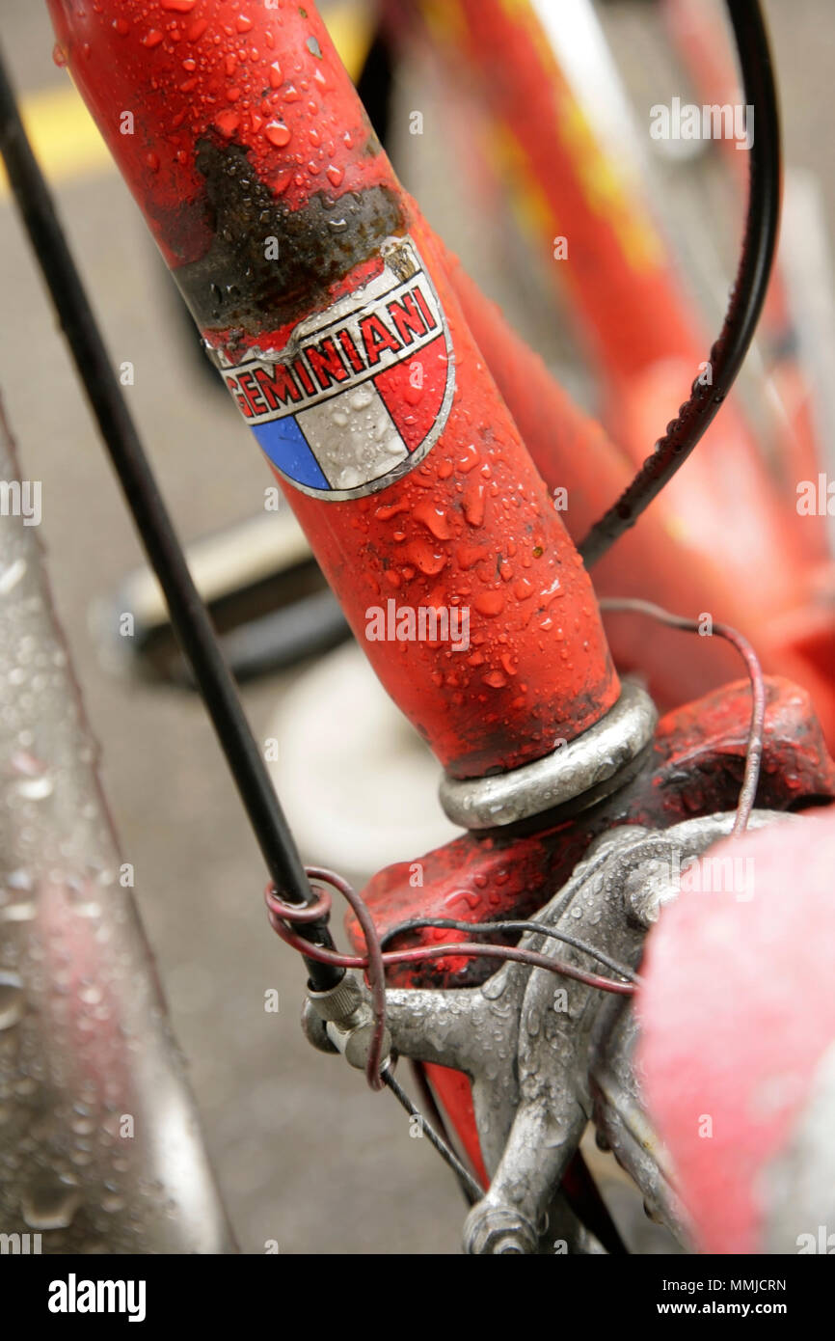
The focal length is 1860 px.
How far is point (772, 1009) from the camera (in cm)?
27.3
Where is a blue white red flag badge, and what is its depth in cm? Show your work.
Position in the image: (356, 385)
Endpoints: (282, 477), (433, 286)
Apparent size = √((433 - 282)² + (477 - 286)²) = 243 px
Actual size ≈ 3.8 cm
Depth = focal length × actual size / apparent size = 1860 × 3.8 / 243 = 29.1 cm
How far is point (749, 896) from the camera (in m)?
0.280
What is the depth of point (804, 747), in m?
0.314
